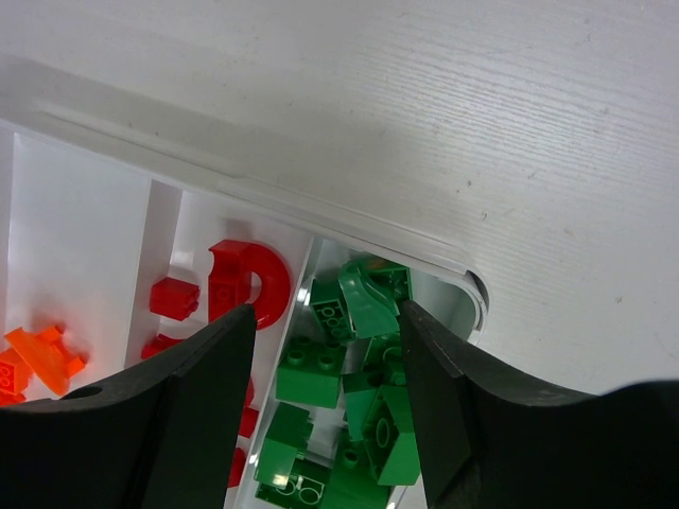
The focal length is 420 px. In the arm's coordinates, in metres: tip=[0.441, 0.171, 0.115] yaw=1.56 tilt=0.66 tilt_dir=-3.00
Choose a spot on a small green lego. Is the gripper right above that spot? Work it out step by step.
Small green lego: at (387, 428)
Spot straight below the gripper: (339, 283)
Offset right in the image ≈ 0.022 m
Offset up in the image ≈ -0.070 m
Image right, in the arm's axes = (cos(yaw), sin(yaw)) = (cos(1.56), sin(1.56)) = (0.011, 1.000)
Image up, in the arm's axes = (-sin(yaw), cos(yaw)) = (-1.000, 0.011)
Move = offset right × image right + offset up × image up = 0.022 × (0.011, 1.000) + (-0.070) × (-1.000, 0.011) = (0.070, 0.021) m
Goal = tip + move = (0.441, 0.171) + (0.070, 0.021) = (0.511, 0.192) m
Distance to move = √(0.070² + 0.021²) = 0.073 m
Lined up (within 0.02 m)? 0.073 ≥ 0.02, so no
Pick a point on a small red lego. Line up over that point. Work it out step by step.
Small red lego: at (173, 296)
Spot straight below the gripper: (339, 283)
Offset right in the image ≈ -0.095 m
Offset up in the image ≈ -0.018 m
Image right, in the arm's axes = (cos(yaw), sin(yaw)) = (cos(1.56), sin(1.56)) = (0.011, 1.000)
Image up, in the arm's axes = (-sin(yaw), cos(yaw)) = (-1.000, 0.011)
Move = offset right × image right + offset up × image up = -0.095 × (0.011, 1.000) + (-0.018) × (-1.000, 0.011) = (0.017, -0.095) m
Goal = tip + move = (0.441, 0.171) + (0.017, -0.095) = (0.458, 0.076) m
Distance to move = √(0.017² + (-0.095)²) = 0.097 m
Already lined up (within 0.02 m)? 0.097 ≥ 0.02, so no
